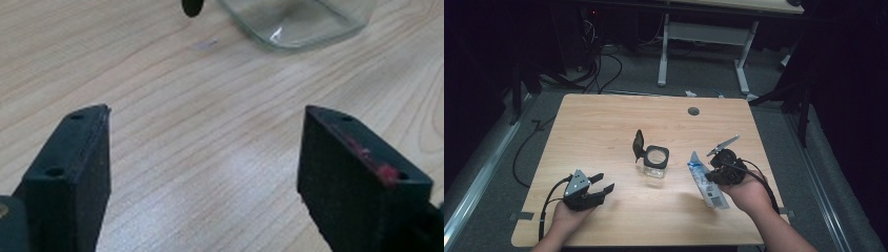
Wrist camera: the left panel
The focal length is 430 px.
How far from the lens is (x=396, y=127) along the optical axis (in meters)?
0.196

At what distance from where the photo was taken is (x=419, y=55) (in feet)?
0.783

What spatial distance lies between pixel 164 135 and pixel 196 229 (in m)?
0.044

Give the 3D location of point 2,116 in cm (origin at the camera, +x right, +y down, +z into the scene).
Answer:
(-9.2, -0.4, 16.8)

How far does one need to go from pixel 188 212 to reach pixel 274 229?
0.099ft

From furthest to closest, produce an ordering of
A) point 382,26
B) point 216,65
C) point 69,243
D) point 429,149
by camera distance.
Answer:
point 382,26 → point 216,65 → point 429,149 → point 69,243

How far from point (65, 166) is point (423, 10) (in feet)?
0.866

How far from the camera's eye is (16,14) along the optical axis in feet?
0.722

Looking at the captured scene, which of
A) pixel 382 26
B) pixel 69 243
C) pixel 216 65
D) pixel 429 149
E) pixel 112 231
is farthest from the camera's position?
pixel 382 26

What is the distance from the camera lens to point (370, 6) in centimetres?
23.0

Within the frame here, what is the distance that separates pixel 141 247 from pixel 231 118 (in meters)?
0.071

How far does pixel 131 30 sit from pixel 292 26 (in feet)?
0.272

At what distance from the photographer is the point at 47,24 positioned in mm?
217

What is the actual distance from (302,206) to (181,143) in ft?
0.170

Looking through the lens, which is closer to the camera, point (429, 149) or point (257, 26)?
point (429, 149)

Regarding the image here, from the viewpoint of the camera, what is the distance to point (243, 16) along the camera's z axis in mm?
226

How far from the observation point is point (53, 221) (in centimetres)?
7.0

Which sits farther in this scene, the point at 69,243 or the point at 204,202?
the point at 204,202

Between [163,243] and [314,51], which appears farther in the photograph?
[314,51]

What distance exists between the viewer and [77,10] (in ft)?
0.752

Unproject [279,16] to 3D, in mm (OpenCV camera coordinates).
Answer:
(27, -53, 210)

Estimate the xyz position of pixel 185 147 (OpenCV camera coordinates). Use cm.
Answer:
(-1.5, 0.9, 17.0)

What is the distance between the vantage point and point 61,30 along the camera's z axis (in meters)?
0.215
